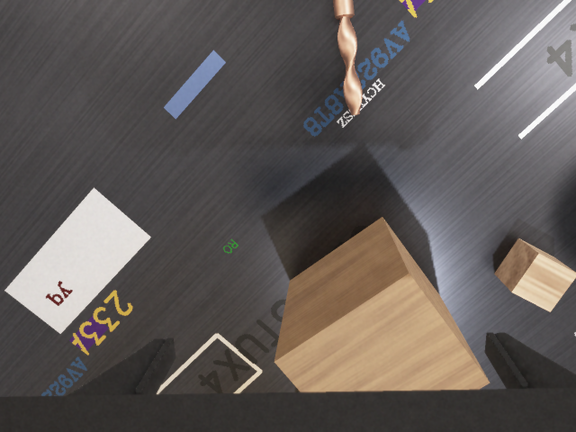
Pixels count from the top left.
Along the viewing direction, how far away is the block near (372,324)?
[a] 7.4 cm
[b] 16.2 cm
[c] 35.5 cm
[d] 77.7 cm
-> [b]
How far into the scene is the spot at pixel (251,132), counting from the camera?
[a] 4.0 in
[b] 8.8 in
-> [b]
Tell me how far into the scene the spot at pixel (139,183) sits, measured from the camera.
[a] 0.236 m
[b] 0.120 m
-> [a]
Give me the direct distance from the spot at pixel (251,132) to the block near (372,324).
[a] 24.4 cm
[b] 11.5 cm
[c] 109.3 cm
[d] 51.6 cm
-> [b]
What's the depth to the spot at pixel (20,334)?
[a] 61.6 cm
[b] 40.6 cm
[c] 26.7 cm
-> [c]
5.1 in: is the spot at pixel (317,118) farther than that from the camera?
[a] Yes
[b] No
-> [a]
